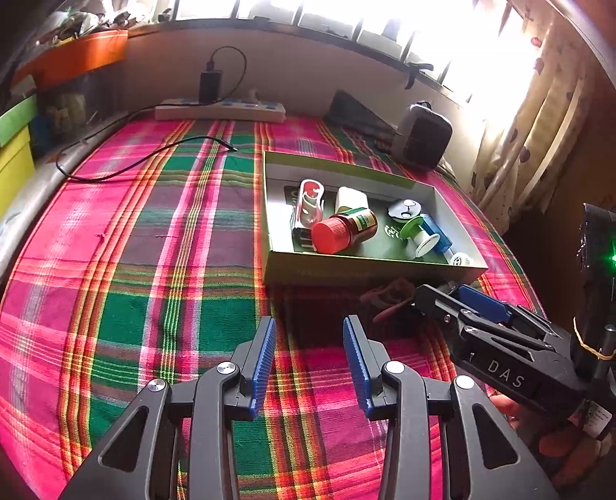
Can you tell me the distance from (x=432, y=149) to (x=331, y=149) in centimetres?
22.2

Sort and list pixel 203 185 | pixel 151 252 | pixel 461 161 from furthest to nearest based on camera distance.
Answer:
pixel 461 161 → pixel 203 185 → pixel 151 252

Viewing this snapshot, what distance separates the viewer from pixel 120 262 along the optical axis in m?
0.14

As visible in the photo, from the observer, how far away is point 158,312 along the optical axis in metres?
0.13

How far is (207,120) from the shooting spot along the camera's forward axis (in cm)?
34.9

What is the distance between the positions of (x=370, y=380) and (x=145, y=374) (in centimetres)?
12.5

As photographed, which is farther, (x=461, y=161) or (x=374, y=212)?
(x=461, y=161)

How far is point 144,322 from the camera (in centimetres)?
12.5

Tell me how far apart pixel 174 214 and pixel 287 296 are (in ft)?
0.42

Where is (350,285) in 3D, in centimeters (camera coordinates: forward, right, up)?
(18.1, 3.3, -1.9)

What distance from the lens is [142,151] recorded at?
242 millimetres

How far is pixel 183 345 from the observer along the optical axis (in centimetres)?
12.5

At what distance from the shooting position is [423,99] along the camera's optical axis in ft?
1.57

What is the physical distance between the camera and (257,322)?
14.9 centimetres

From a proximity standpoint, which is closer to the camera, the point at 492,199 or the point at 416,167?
the point at 416,167

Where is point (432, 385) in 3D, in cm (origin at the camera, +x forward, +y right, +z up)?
(6.9, 4.5, -4.5)

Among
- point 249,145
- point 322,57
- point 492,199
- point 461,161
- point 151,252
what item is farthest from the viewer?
point 461,161

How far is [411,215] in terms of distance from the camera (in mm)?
249

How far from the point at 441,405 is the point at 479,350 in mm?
43

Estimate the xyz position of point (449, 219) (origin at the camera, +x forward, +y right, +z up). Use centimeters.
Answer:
(27.2, 18.8, 5.6)

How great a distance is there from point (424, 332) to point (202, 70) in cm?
59.8

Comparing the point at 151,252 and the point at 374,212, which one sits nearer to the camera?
the point at 151,252

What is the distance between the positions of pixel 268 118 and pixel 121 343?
0.43 meters
